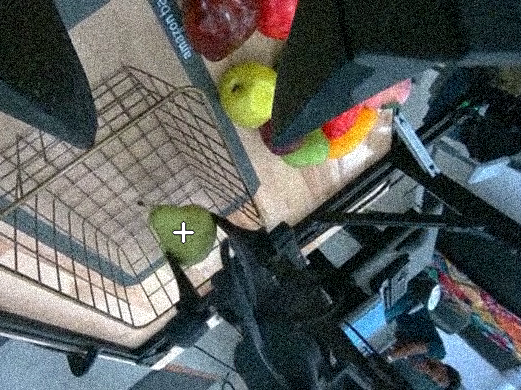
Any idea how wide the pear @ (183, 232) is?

Approximately 7.3 cm.

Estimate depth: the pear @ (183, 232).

Approximately 42.7 cm.

